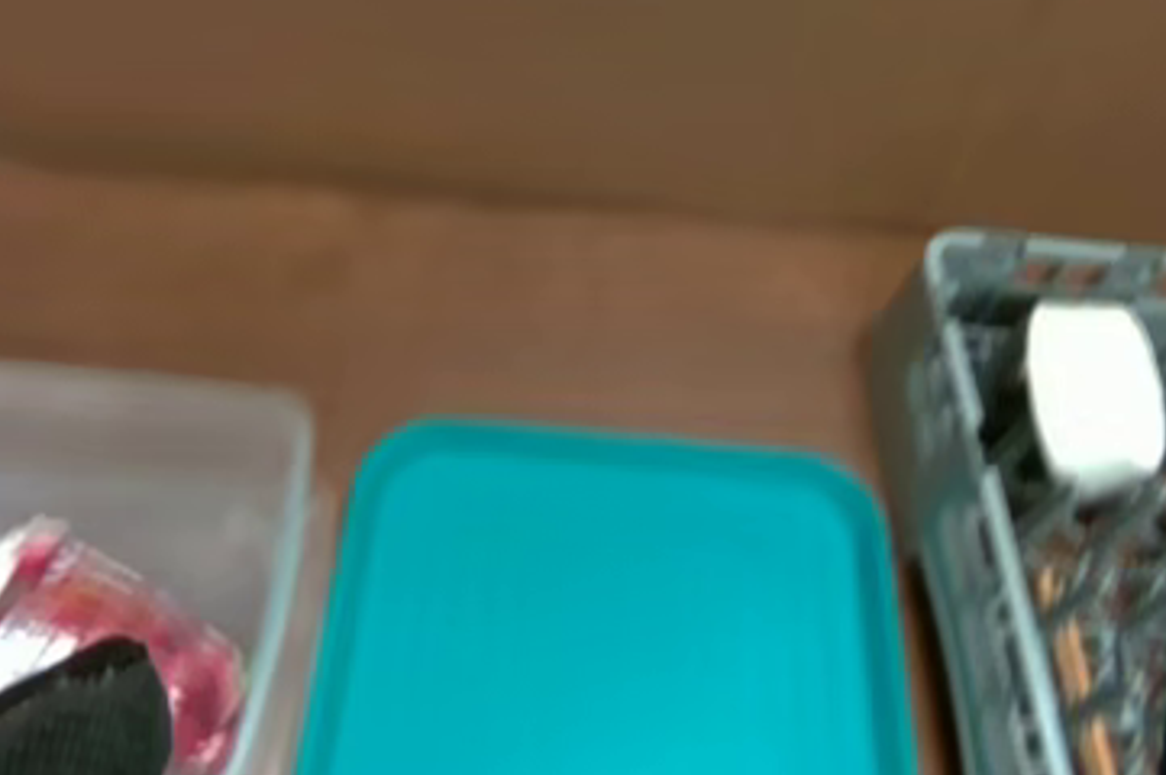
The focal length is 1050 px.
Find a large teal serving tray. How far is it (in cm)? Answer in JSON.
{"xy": [612, 708], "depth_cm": 53.5}
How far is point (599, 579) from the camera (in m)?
0.575
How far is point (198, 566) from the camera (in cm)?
53.7
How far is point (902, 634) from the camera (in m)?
0.587
